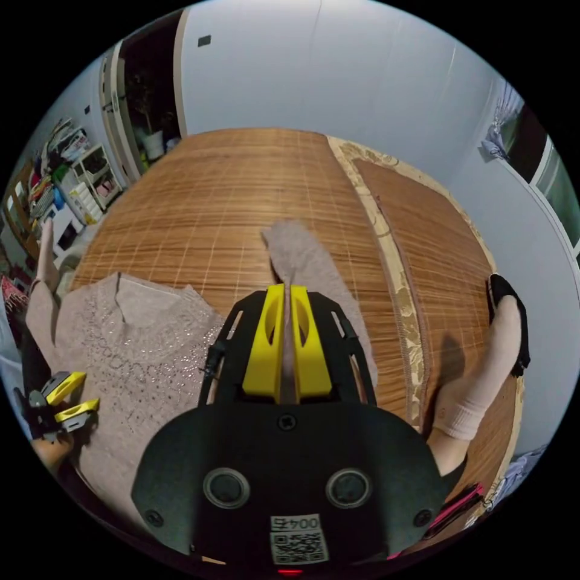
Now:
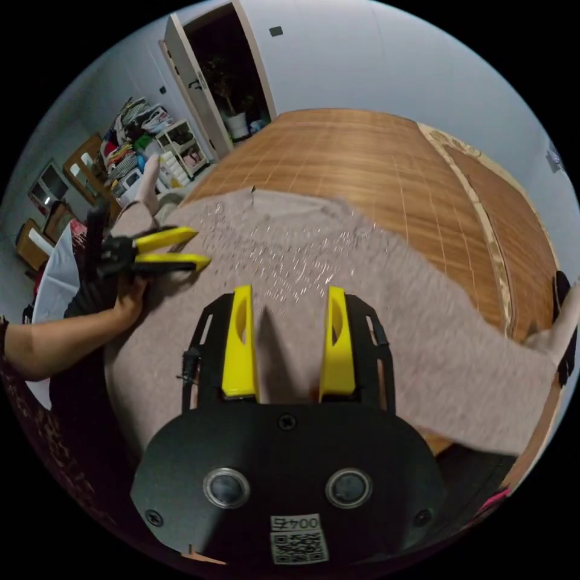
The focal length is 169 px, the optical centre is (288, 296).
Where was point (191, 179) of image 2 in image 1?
[104, 211]
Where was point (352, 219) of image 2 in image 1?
[202, 321]
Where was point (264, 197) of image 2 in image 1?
[128, 290]
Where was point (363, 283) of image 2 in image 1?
hidden
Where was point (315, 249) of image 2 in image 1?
[169, 368]
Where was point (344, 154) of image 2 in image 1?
[219, 202]
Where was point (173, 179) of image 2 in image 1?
[86, 213]
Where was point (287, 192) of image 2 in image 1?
[147, 279]
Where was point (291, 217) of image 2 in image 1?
[146, 323]
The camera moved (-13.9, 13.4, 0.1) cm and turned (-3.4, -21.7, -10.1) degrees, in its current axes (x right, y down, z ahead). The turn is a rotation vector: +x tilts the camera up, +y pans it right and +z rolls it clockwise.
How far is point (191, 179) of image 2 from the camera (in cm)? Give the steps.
Match in image 1: (104, 211)
Lens distortion: too large to triangulate
Estimated depth ≈ 163.1 cm
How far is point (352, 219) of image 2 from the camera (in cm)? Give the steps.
Match in image 1: (202, 321)
Lens distortion: too large to triangulate
Estimated depth ≈ 25.1 cm
